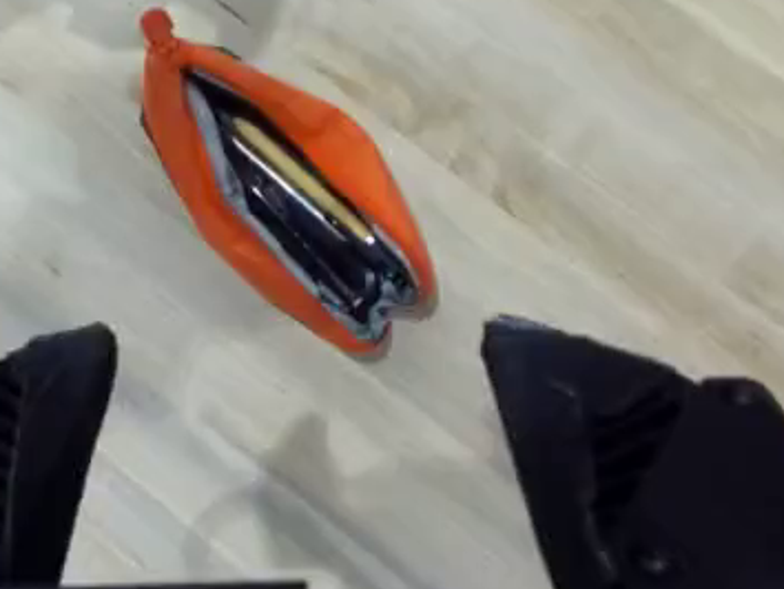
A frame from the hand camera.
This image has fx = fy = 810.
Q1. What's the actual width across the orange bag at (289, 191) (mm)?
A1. 114 millimetres.

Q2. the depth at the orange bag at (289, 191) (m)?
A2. 0.493 metres.

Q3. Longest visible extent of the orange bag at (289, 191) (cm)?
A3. 21.4 centimetres.

